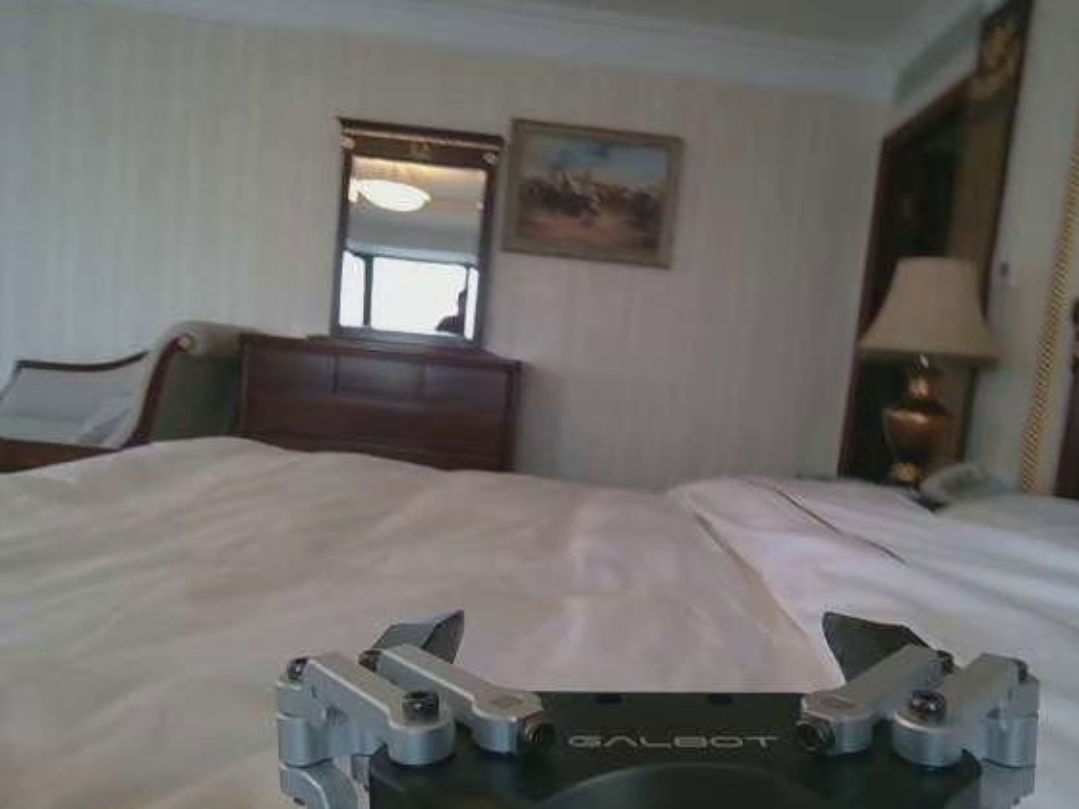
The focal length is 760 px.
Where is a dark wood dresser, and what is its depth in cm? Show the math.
Location: (432, 407)
Edge pixels: (242, 391), (516, 413)
Size in pixels = √((516 − 242)² + (413 − 391)²) = 275 px
Actual size ≈ 114.1 cm
Depth = focal length × actual size ÷ size in pixels = 760 × 114.1 ÷ 275 = 315.3 cm
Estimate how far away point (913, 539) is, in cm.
92.4
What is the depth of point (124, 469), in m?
1.262
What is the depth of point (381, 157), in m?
3.485
